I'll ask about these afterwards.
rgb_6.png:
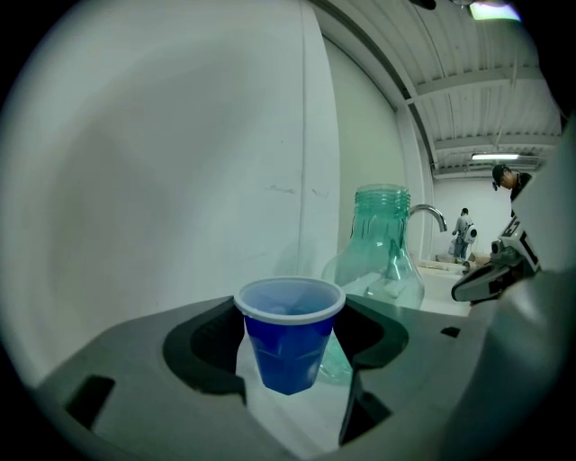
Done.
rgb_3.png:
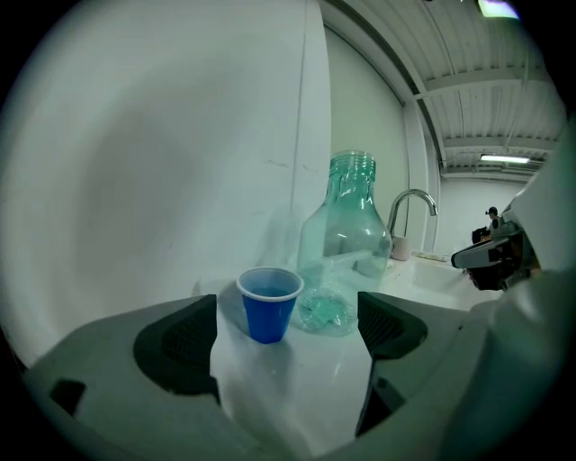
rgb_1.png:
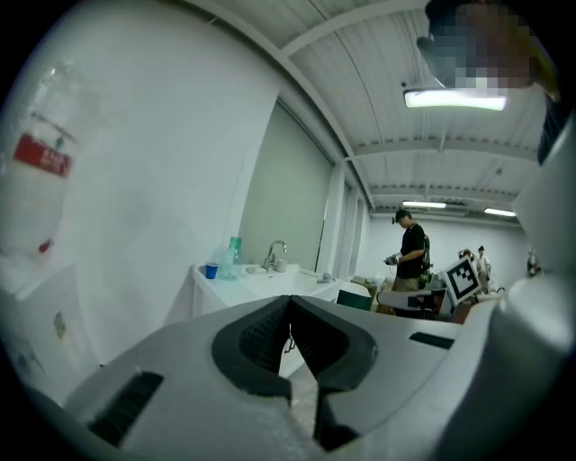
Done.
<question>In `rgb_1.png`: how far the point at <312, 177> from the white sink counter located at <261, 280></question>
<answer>Around 146.6 centimeters</answer>
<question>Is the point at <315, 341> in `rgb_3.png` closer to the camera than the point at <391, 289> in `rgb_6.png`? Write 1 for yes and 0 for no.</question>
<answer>1</answer>
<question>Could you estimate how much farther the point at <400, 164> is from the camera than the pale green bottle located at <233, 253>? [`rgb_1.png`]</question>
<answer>Around 137.0 centimeters</answer>
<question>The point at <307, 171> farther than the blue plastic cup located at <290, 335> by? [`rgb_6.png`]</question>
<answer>Around 15.4 centimeters</answer>
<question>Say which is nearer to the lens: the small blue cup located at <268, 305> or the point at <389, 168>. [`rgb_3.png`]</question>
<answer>The small blue cup located at <268, 305></answer>
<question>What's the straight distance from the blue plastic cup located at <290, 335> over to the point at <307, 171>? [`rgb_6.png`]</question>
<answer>Around 21.8 centimeters</answer>
